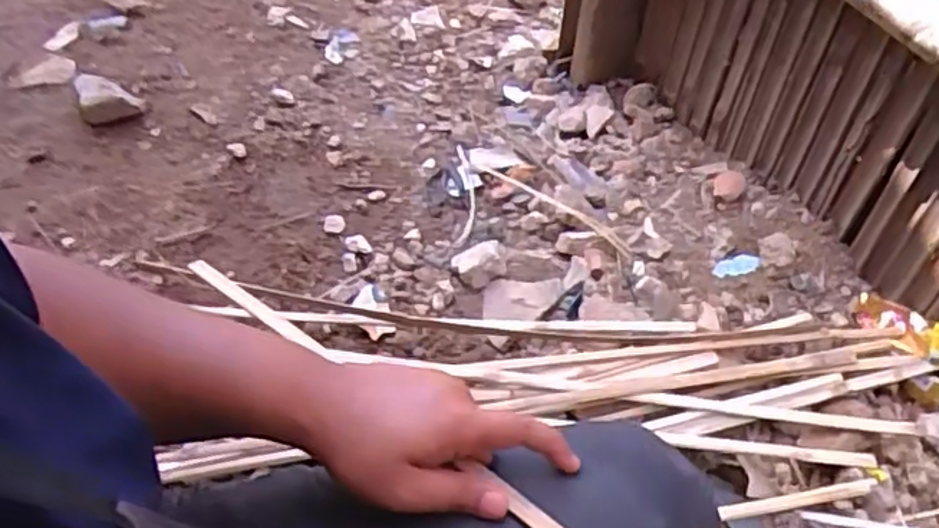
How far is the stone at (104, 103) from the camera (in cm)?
129.1
